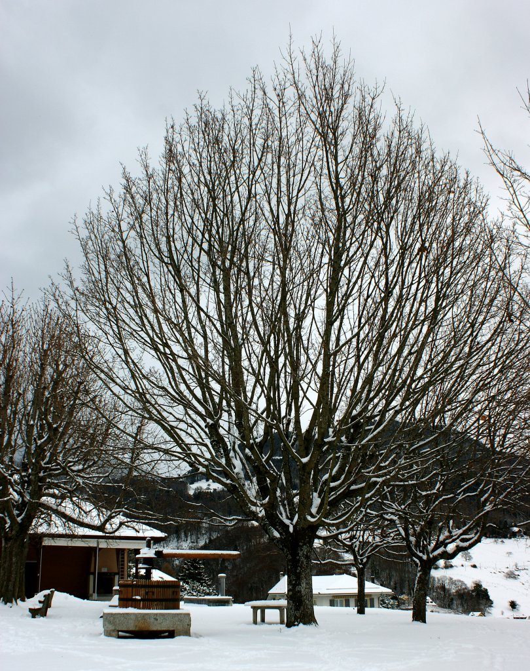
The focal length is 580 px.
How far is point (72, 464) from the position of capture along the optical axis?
674 inches

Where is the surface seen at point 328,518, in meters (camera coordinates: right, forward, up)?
(1.62, 14.82, -4.70)

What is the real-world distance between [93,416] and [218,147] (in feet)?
36.3

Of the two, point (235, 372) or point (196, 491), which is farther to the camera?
point (196, 491)

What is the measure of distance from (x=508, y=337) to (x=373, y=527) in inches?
305

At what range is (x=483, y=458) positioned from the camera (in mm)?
16844

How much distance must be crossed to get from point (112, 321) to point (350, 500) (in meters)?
13.8

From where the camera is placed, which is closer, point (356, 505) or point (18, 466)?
point (356, 505)

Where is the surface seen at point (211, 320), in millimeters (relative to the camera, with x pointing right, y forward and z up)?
(-1112, 11875, 317)

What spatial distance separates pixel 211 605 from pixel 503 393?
18.1 m

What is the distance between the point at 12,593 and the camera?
53.9 ft

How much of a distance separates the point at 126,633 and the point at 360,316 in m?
7.82

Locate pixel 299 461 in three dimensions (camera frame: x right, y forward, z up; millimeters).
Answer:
(671, 11258, -2461)

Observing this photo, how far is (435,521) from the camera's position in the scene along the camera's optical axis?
18.2m

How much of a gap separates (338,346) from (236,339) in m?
2.05

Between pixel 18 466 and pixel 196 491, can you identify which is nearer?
pixel 18 466

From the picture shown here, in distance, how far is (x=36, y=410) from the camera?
17891 millimetres

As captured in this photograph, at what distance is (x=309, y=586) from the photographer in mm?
11617

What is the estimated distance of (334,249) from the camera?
11594 millimetres

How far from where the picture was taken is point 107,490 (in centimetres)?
2586

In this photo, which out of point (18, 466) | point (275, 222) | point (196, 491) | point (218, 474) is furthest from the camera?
point (196, 491)

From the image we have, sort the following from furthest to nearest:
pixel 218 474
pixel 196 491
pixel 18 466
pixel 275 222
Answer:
pixel 196 491 > pixel 18 466 > pixel 218 474 > pixel 275 222

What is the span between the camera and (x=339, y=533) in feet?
39.4
